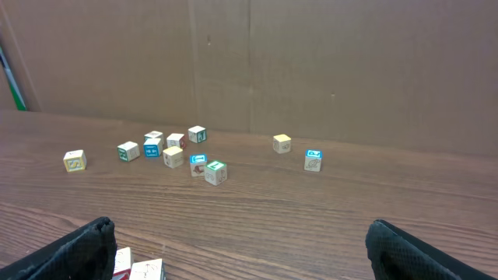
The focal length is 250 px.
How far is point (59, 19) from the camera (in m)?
0.716
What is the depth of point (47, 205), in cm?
40.1
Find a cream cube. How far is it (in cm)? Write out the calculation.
Location: (75, 159)
Opposite edges: (73, 150), (76, 170)
Size in pixels = √((76 − 73)² + (170 − 150)²) = 20 px
Actual size ≈ 4.0 cm
Depth = focal length × actual size / size in pixels = 250 × 4.0 / 20 = 50.0 cm
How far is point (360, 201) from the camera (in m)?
0.404
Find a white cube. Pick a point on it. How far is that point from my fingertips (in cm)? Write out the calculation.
Where the fingertips would meet: at (246, 231), depth ≈ 9.5 cm
White cube: at (313, 154), depth ≈ 48.2 cm
Ahead = object depth − fingertip depth = 48.2 − 9.5 = 38.7 cm
Right of the fingertips ≈ 12.8 cm
Down from the fingertips ≈ -0.5 cm
Total distance = √(ahead² + right² + down²) = √(38.7² + 12.8² + (-0.5)²) = 40.8 cm
